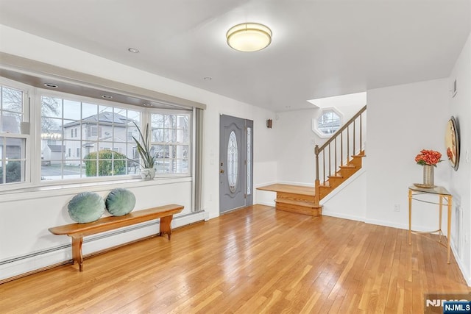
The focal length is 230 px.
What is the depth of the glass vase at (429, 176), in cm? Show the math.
Edge pixels: (429, 165), (428, 186)
Real span ≈ 29.7 cm
Span in pixels = √((429 − 428)² + (186 − 165)²) = 21 px
Depth = focal length × real span / span in pixels = 230 × 29.7 / 21 = 325.3 cm
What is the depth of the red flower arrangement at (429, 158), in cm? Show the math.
Edge pixels: (414, 157), (441, 159)
Real span ≈ 36.3 cm
Span in pixels = √((441 − 414)² + (159 − 157)²) = 27 px
Depth = focal length × real span / span in pixels = 230 × 36.3 / 27 = 309.2 cm
